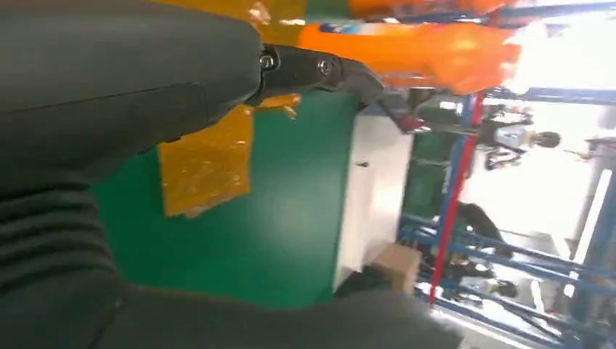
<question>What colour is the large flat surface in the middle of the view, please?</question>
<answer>Green</answer>
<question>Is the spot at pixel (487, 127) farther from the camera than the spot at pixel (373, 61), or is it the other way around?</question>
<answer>The spot at pixel (487, 127).</answer>
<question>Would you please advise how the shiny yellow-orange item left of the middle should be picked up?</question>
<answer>Grip it gently by an edge so that it isn't crushed or torn.</answer>
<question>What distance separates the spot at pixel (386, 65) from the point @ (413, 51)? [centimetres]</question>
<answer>Around 3.5 cm.</answer>
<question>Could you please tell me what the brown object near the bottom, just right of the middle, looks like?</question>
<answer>A cardboard box</answer>
